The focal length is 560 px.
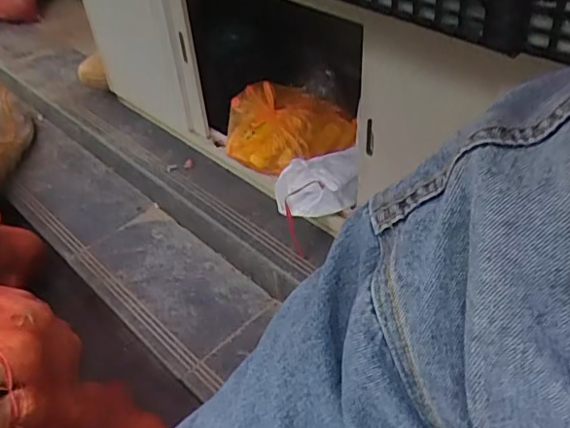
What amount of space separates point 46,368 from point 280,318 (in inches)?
36.20

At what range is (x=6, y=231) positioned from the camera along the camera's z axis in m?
1.674

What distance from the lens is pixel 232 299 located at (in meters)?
1.636

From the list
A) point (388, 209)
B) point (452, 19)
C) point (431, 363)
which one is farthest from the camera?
point (452, 19)

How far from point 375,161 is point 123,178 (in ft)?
3.249

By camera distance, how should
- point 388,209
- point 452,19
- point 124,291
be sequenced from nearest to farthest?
point 388,209, point 452,19, point 124,291

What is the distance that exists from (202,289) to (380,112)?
2.542ft

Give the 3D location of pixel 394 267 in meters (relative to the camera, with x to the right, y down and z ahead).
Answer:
(0.043, 0.021, 0.220)

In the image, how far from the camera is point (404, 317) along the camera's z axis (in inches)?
8.43

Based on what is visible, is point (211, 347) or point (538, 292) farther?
point (211, 347)

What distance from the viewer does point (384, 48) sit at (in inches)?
44.62

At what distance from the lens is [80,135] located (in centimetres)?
196.1

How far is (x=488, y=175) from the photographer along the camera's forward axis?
0.642 ft

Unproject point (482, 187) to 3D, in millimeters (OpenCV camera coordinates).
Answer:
(69, -9, 195)

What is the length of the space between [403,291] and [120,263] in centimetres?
164.3

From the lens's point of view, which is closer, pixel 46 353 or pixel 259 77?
pixel 46 353

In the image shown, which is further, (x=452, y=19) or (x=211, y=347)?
(x=211, y=347)

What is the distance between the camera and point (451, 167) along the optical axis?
214mm

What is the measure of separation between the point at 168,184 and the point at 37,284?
0.517 metres

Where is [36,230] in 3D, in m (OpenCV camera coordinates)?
(-0.808, 0.052, 1.815)

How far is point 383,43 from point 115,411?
96.6cm

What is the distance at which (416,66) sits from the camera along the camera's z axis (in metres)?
1.207

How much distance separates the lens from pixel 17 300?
111.3 centimetres
